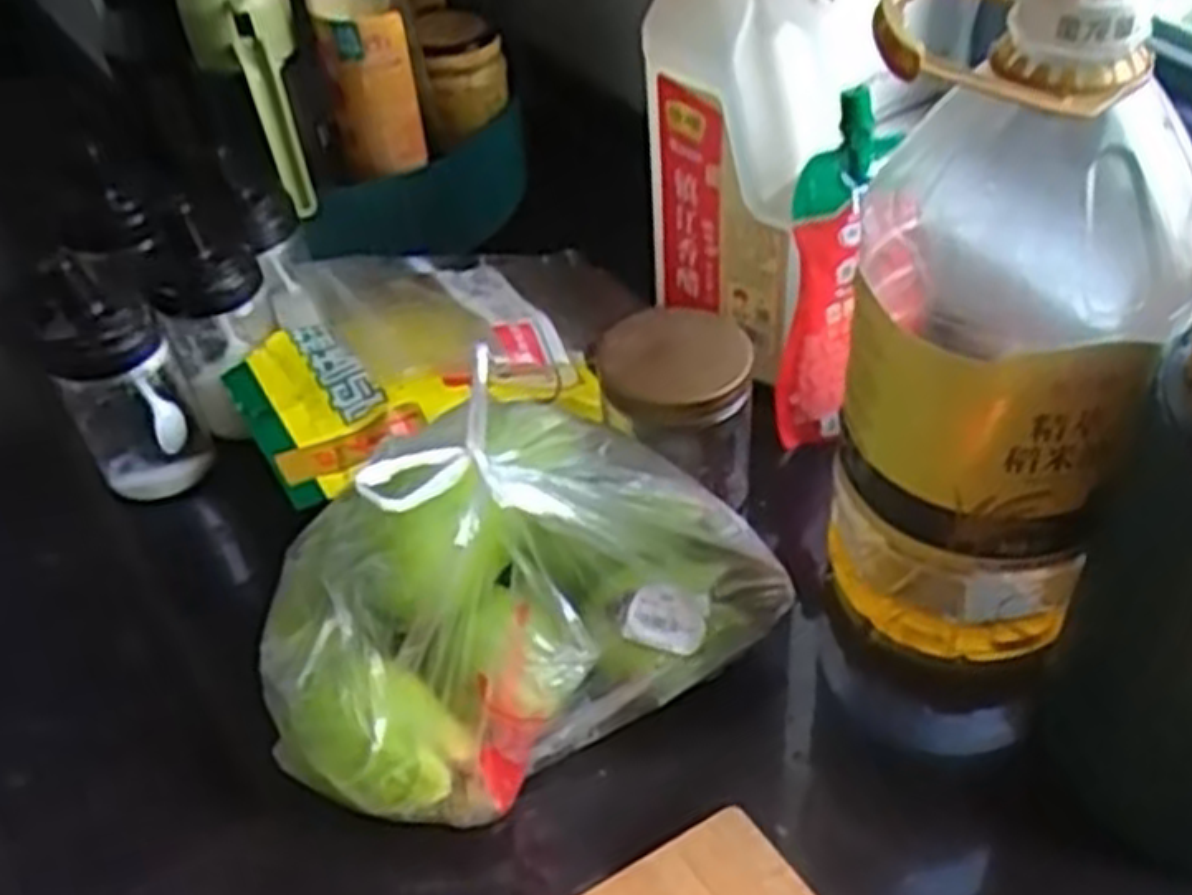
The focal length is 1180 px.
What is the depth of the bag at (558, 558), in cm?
53.4
